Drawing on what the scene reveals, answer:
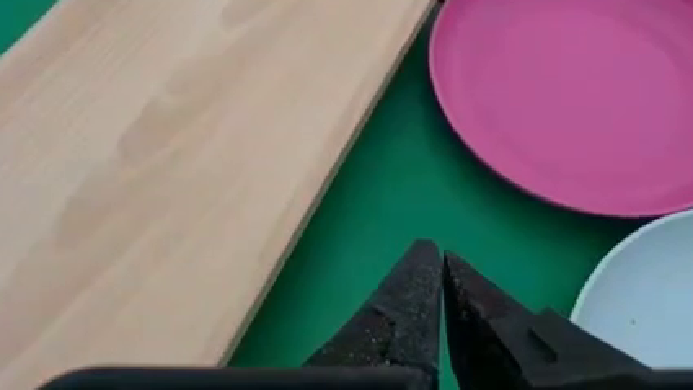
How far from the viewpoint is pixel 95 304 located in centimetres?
23.0

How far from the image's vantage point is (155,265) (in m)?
0.236

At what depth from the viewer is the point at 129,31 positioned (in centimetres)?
29.4

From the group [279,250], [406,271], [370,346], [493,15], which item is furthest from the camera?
[493,15]

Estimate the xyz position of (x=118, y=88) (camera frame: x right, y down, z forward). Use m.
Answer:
(-0.118, -0.055, 0.278)

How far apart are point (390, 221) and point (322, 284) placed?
49mm

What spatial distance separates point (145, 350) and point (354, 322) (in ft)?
0.574

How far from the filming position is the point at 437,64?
0.305 meters

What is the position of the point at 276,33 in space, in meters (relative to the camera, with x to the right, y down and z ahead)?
(-0.038, -0.089, 0.289)

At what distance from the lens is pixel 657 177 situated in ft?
0.887

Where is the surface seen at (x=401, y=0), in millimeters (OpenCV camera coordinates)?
(32, -111, 294)

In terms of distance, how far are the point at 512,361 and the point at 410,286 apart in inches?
0.97

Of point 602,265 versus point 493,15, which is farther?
point 493,15

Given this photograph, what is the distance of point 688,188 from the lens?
0.844 ft

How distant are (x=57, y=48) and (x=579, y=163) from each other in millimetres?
292

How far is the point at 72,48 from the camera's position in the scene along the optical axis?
0.955 feet

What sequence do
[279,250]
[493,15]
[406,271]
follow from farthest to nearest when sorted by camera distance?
[493,15], [279,250], [406,271]

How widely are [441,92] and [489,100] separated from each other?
33mm

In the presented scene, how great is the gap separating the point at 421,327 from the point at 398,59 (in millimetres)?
231

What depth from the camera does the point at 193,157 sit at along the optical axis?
0.258 metres

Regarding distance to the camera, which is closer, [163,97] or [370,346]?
[370,346]

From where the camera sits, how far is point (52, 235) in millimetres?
246
